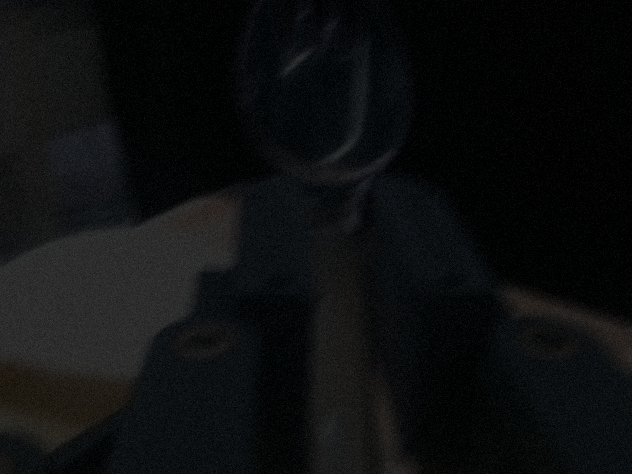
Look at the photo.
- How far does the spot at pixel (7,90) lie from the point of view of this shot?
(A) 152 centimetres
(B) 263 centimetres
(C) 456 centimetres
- A
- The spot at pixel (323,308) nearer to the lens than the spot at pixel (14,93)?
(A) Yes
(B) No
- A
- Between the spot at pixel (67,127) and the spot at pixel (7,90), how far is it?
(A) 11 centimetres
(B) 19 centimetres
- B
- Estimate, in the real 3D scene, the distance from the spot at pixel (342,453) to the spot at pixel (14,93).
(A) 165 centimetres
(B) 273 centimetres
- A
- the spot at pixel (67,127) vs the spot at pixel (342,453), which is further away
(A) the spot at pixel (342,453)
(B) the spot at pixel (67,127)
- B
